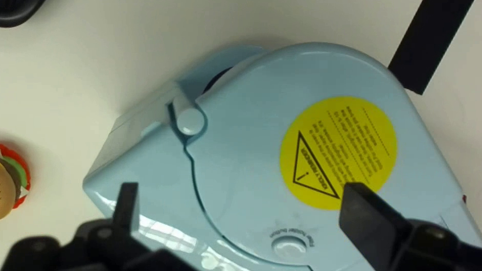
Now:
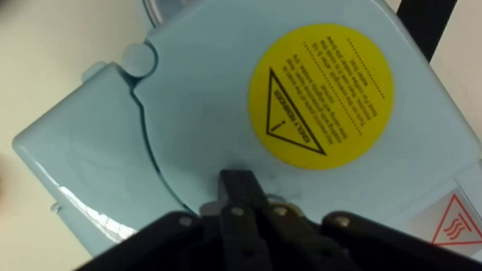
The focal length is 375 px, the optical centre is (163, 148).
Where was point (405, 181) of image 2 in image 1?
[413, 207]
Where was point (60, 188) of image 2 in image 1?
hidden
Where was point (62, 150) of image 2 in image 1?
[138, 175]
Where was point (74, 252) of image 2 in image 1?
hidden
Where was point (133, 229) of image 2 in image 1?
[192, 239]
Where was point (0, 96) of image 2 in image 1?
[37, 92]
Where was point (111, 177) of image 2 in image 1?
[176, 198]
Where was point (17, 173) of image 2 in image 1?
[50, 162]
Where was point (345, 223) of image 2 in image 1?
on the gripper
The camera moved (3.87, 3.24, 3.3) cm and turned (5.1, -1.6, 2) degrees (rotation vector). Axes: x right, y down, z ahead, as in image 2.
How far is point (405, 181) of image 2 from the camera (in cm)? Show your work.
Same point in image 1: (413, 207)
Lens distortion: small
With the camera's turn undone = (413, 207) rotated by (-5.1, 1.6, -2) degrees = (436, 234)
Disparity in y = 234 - 181 = 53 px
Pixels from centre = 234 - 148 = 86 px
Depth = (focal length · move down - pixels from centre · move ahead) / disparity = (375 · 3.24 - 86 · 3.3) / 53 = (1215 - 283.8) / 53 = 931.2 / 53 = 17.6 cm
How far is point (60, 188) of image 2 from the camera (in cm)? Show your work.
Same point in image 1: hidden, so can't triangulate
Estimated depth ≈ 17.2 cm
